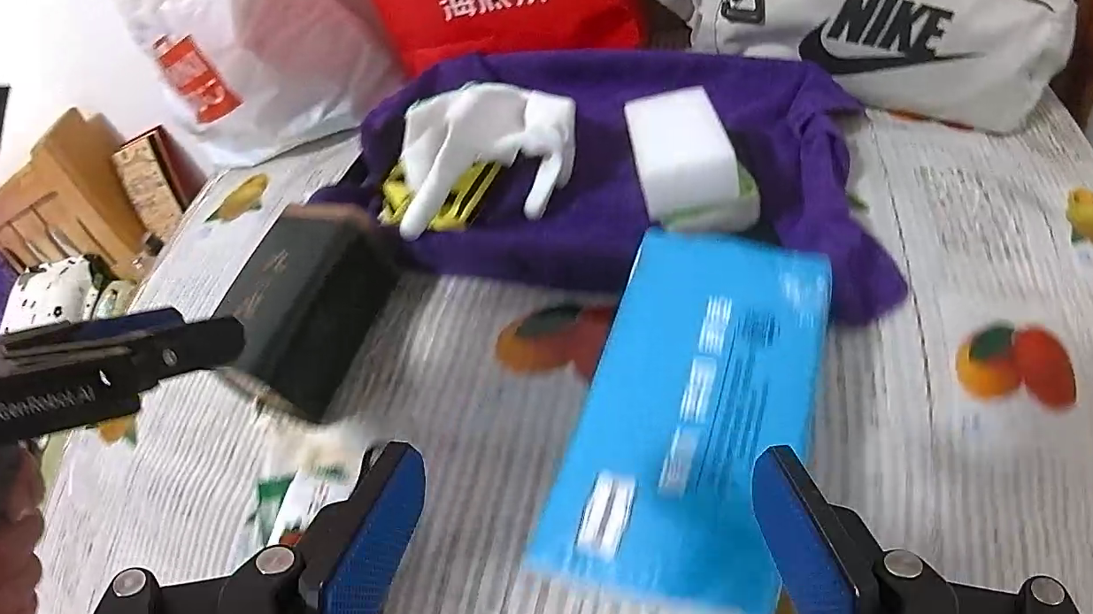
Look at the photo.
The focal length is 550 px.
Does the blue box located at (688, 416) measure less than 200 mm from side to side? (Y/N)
Y

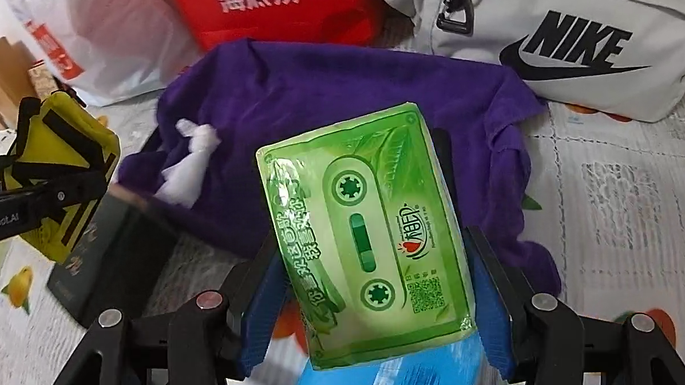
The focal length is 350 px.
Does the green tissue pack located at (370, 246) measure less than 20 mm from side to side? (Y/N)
N

